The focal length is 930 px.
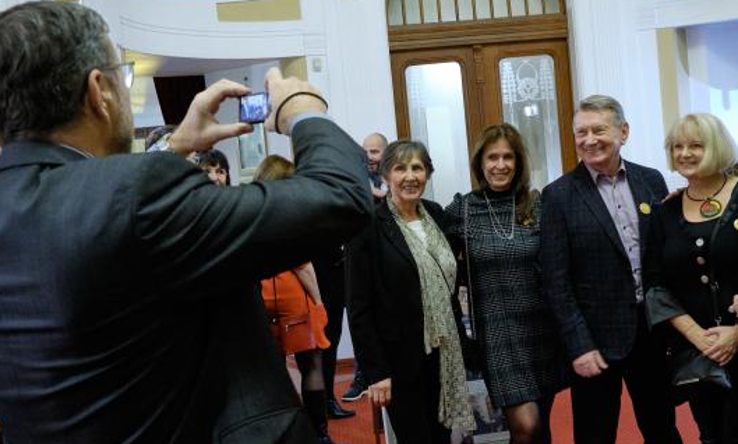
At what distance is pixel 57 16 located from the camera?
43.7 inches

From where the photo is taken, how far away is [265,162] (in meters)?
3.99

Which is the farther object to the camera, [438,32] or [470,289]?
[438,32]

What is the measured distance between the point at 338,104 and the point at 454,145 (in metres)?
1.18

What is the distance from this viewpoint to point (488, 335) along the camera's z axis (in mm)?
3184

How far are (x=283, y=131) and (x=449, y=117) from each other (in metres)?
6.87

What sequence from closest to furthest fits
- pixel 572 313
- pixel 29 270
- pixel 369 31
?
1. pixel 29 270
2. pixel 572 313
3. pixel 369 31

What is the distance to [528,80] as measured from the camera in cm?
812

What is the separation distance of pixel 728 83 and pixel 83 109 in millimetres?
7912

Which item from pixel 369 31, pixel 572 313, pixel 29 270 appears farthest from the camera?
pixel 369 31

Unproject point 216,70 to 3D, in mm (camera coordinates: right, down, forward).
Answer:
(-1350, -1345, 8326)

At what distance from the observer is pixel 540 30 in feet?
26.3

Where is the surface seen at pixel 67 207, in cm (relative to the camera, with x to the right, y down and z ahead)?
(-33, -2, 104)

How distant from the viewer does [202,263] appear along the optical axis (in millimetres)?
1050

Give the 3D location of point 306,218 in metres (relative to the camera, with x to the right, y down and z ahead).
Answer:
(-0.07, 0.00, 1.08)

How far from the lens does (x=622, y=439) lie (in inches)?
175

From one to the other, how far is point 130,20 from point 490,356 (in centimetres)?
470

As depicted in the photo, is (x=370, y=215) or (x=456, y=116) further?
(x=456, y=116)

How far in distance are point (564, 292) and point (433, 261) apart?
473 millimetres

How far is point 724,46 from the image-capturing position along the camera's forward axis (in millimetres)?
8128

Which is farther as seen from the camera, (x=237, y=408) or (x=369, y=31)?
(x=369, y=31)

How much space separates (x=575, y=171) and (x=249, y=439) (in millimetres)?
2255

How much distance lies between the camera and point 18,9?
1.11 meters
